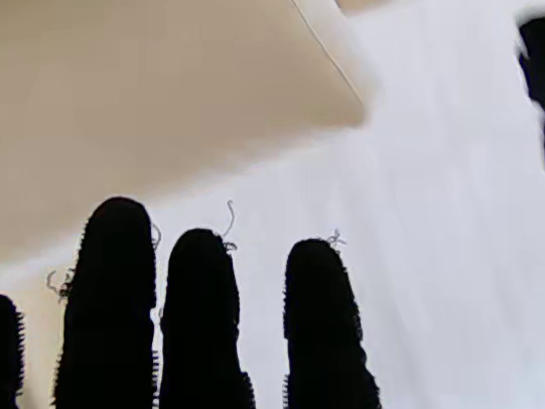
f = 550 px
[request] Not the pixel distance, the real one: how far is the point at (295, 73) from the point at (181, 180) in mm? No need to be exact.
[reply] 136
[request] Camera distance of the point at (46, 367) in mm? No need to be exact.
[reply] 404
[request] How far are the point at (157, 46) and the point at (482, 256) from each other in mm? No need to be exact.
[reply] 385
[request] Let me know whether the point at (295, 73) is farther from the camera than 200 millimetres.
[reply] yes
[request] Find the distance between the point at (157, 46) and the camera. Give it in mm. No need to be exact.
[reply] 419
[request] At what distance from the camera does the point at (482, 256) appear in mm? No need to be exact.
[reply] 578
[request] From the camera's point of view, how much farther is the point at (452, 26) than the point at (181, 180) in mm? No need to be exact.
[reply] 114
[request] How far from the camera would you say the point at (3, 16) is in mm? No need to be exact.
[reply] 373
